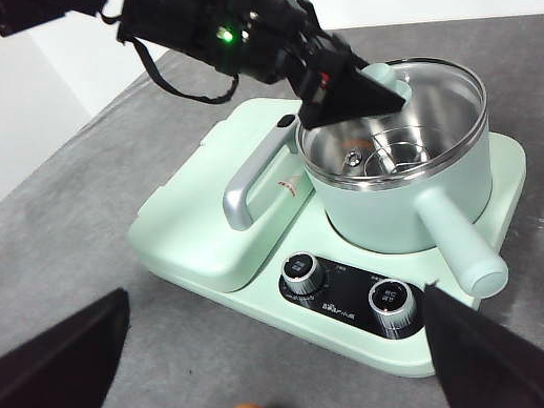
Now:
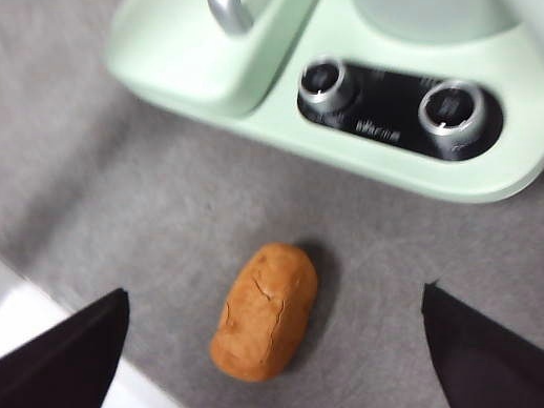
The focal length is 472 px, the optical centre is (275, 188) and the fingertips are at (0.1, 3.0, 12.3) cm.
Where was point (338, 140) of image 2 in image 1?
[308, 317]
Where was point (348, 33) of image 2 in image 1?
[321, 236]
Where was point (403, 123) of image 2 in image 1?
[357, 307]
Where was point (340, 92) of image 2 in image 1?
[312, 279]
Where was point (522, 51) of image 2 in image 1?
[440, 262]
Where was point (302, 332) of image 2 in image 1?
out of view
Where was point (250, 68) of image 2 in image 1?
[245, 255]
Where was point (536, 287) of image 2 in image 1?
out of view
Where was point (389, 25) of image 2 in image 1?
[350, 234]
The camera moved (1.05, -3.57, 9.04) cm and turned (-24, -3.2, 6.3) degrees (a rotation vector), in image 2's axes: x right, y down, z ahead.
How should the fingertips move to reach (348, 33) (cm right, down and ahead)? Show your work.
Match in image 1: (321, 236)
Lens distortion: small
Corrected for the turn = (321, 236) rotated by (24, 3.2, -6.3) degrees = (345, 25)
Parallax in y = 25 − 33 = -8 px, too small to triangulate
Depth by eye ≈ 33.2 cm
Right of the camera = (x − centre x) × depth / focal length = (348 − 275) × 33.2 / 472 = 5.1 cm
Down from the camera = (y − centre y) × depth / focal length = (33 − 188) × 33.2 / 472 = -10.9 cm
From the fingertips = (right, down, depth) − fingertips = (5.1, -10.9, 33.2) − (0.1, 3.0, 12.3) = (5.0, -13.9, 20.9) cm
Is that point where the fingertips would close? no
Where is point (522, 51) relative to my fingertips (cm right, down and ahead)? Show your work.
Match in image 1: (440, 262)
Lens distortion: small
Corrected for the turn = (440, 262) rotated by (24, 3.2, -6.3) degrees = (473, 39)
Parallax in x = 473 − 522 = -49 px
Pixels from centre = 473 − 275 = 198 px
Depth = (focal length × move right − pixels from centre × move ahead) / parallax = (472 × 1.05 − 198 × 9.04) / (-49) = (495.6 − 1789.92) / (-49) = -1294.32 / (-49) = 26.4 cm
Right of the camera ≈ 13.7 cm
Down from the camera ≈ -7.6 cm
From the fingertips = (right, down, depth) − fingertips = (13.7, -7.6, 26.4) − (0.1, 3.0, 12.3) = (13.6, -10.6, 14.1) cm
Is that point where the fingertips would close? no
